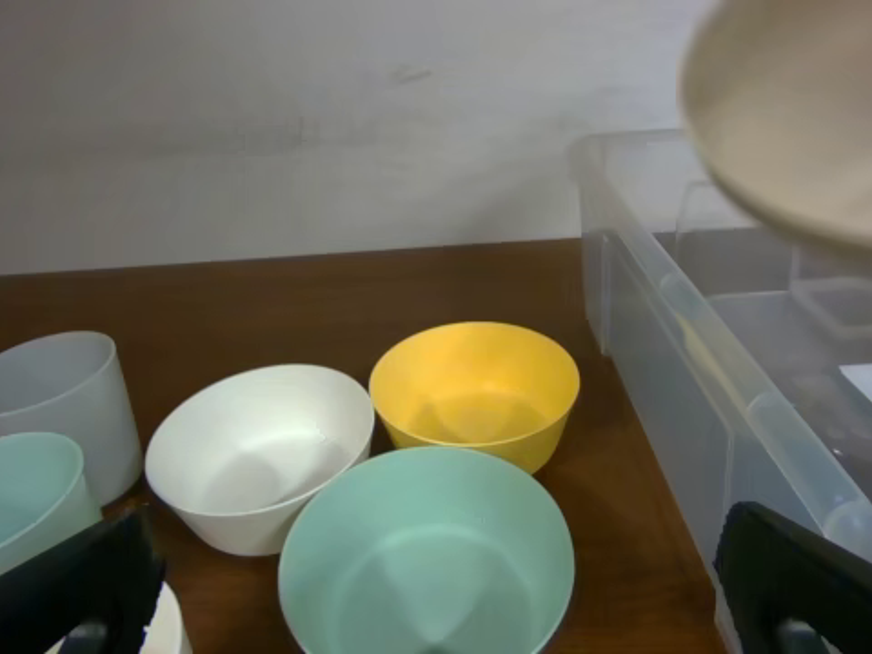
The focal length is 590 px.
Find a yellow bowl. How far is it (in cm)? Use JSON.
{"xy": [476, 382], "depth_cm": 39.8}
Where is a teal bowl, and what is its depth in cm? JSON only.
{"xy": [426, 571], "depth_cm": 28.0}
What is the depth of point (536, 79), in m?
0.540
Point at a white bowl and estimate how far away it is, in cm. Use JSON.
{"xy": [267, 435], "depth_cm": 36.5}
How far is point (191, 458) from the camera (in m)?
0.332
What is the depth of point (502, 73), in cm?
53.7
